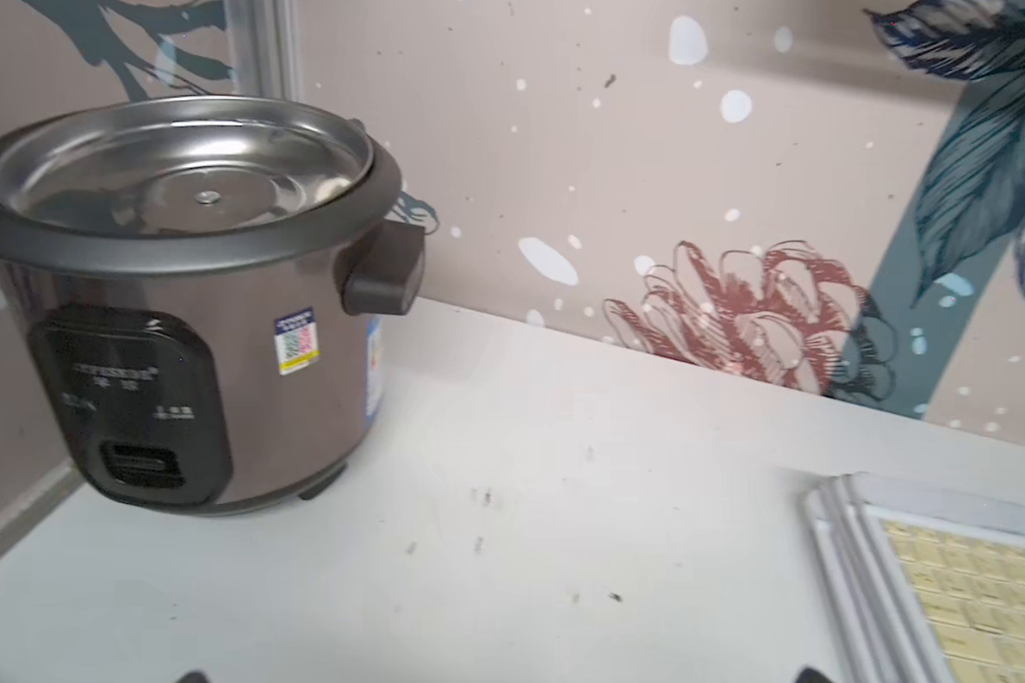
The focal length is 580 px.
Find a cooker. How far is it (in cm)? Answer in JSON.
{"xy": [184, 301], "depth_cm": 22.6}
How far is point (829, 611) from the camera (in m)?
0.337
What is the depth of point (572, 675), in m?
0.285
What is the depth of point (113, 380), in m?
0.236
